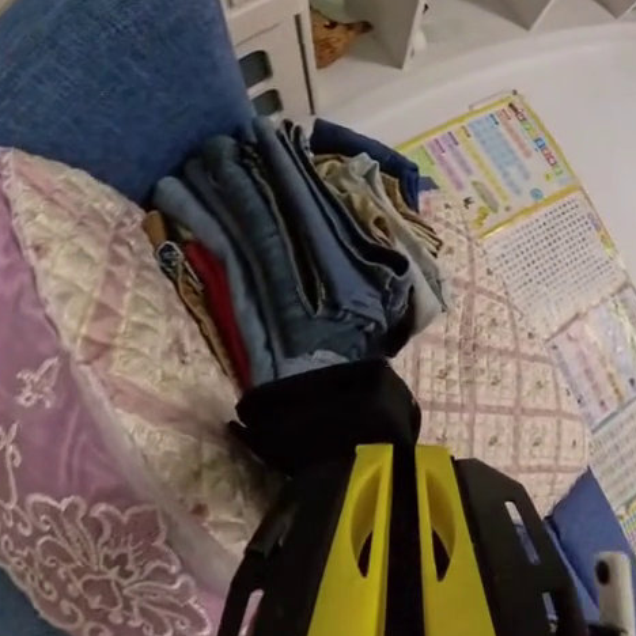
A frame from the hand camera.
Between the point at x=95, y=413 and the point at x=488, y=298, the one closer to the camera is the point at x=95, y=413.
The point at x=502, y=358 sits 1.24m from the camera.
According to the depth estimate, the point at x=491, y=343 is 1.24m from the camera.
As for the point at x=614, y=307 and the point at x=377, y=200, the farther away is the point at x=614, y=307.
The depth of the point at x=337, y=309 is 0.64m.
